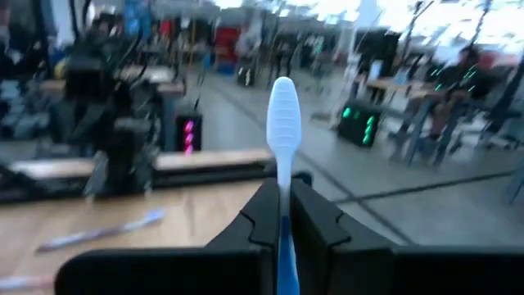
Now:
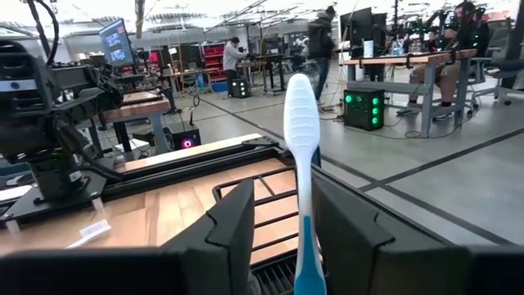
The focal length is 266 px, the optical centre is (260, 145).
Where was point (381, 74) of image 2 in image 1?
[381, 95]
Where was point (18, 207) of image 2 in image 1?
[91, 186]
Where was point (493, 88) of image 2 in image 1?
[480, 130]
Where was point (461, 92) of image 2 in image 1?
[448, 129]
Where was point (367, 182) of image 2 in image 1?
[344, 195]
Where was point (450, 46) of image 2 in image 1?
[448, 87]
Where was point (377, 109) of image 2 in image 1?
[370, 128]
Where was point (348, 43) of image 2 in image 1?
[358, 57]
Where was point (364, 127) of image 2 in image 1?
[356, 142]
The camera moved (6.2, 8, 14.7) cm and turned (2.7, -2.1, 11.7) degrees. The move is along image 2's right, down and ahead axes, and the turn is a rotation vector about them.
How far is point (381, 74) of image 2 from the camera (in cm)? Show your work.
In image 1: (381, 95)
Lens distortion: small
With the camera's turn undone = (381, 95) rotated by (-2.7, 2.1, -11.7) degrees = (380, 83)
Shift in y = 83 - 74 = 9 px, too small to triangulate
Depth by eye ~ 324.8 cm
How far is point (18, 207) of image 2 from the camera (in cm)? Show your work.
In image 1: (91, 186)
Lens distortion: small
With the camera's turn undone = (91, 186) rotated by (-2.7, 2.1, -11.7) degrees = (115, 230)
Shift in x = 115 - 18 = 97 px
Pixels from centre = 115 - 260 = -145 px
Depth = (focal length * move right - pixels from centre * move ahead) / shift = (266 * 6.2 - (-145) * 14.7) / 97 = (1649.2 - (-2131.5)) / 97 = 3780.7 / 97 = 39.0 cm
